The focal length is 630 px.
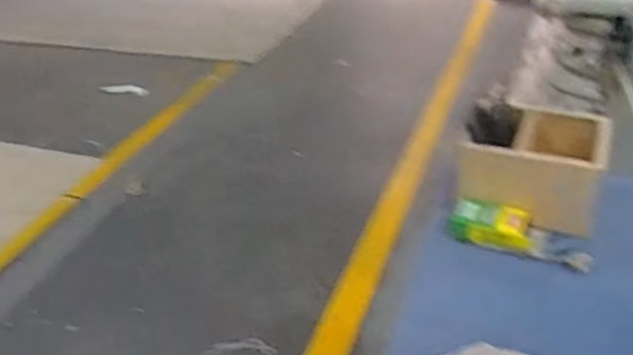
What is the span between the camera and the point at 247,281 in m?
2.26

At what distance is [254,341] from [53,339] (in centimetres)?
60.4

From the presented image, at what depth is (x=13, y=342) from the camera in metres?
1.87

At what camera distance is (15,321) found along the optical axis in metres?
1.94

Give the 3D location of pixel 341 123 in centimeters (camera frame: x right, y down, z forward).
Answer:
(11.0, -24.3, 282.0)

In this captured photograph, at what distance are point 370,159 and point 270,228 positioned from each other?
557 mm

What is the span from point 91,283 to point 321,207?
952 millimetres

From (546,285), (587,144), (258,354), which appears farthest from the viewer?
(258,354)

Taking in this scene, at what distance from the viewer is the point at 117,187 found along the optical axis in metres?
2.71

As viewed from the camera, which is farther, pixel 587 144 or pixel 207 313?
pixel 207 313

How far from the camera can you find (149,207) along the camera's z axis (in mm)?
2581

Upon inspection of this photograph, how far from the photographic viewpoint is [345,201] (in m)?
2.63

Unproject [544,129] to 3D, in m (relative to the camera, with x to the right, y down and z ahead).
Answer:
(0.412, -0.086, 1.134)

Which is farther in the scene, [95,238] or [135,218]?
[135,218]

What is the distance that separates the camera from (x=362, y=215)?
2.60 m

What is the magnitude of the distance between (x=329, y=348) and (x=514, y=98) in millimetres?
1515

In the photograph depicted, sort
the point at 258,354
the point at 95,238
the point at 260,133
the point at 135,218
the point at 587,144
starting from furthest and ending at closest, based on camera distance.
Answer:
the point at 260,133 > the point at 135,218 > the point at 95,238 > the point at 258,354 > the point at 587,144

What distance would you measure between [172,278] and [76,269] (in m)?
0.32

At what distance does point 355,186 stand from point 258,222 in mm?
450

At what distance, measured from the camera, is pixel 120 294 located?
205.9 cm

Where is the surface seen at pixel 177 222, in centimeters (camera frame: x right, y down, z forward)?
(-55.1, 17.9, 248.1)

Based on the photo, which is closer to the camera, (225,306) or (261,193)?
(225,306)

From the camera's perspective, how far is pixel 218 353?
180.6 centimetres
